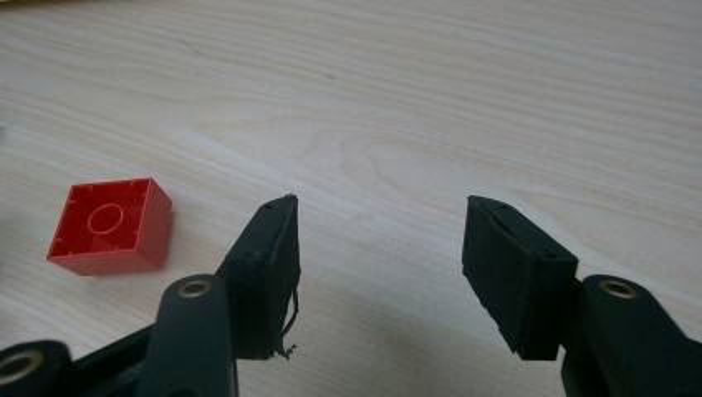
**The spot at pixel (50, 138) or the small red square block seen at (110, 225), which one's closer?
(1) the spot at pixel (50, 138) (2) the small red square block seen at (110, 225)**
2

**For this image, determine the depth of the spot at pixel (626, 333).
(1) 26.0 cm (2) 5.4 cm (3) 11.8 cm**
2

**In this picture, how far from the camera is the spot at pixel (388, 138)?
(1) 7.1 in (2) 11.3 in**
1

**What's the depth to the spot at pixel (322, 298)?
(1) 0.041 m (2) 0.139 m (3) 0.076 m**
2

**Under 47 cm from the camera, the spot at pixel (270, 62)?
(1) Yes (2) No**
1

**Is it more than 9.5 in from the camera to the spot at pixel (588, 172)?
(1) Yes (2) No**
2

